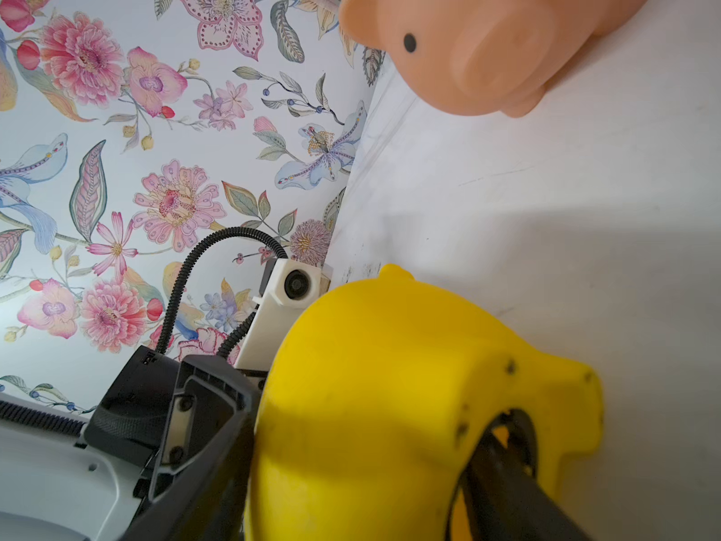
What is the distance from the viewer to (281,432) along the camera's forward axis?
79 mm

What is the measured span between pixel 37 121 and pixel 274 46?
0.405 metres

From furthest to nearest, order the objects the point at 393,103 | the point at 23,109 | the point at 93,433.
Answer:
1. the point at 23,109
2. the point at 393,103
3. the point at 93,433

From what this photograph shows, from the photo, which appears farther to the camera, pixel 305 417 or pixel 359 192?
pixel 359 192

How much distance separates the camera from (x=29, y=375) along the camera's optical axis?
49.6cm

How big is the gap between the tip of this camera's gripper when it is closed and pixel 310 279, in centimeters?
12.8

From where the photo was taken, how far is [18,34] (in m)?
0.436

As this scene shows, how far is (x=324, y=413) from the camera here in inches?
2.90

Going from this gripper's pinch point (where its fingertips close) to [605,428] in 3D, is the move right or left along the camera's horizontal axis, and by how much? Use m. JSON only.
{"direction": "right", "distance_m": 0.078}

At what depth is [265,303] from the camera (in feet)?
0.658

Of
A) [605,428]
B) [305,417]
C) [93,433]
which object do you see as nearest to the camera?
[305,417]

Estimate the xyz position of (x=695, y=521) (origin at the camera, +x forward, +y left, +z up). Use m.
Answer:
(0.077, -0.080, -0.056)

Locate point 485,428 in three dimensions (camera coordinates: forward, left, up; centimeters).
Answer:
(7.0, -2.8, -3.3)

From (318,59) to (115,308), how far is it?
22.49 inches

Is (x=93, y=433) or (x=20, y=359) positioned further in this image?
(x=20, y=359)

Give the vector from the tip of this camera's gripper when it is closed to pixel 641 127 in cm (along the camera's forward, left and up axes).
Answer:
(0.9, -10.0, 9.4)

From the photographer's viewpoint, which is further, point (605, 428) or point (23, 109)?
point (23, 109)

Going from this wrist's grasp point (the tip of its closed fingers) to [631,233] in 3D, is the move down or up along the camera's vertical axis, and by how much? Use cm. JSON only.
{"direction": "up", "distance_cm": 5.9}

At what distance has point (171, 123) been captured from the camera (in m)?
0.517

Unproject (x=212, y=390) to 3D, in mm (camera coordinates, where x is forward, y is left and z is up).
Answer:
(135, 66, -49)

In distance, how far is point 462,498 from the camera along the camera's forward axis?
0.084 meters

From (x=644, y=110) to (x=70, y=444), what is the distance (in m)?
0.337

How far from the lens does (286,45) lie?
558 millimetres

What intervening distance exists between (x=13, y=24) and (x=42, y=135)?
152mm

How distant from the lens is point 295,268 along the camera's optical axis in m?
0.208

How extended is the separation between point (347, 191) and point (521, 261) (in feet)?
1.390
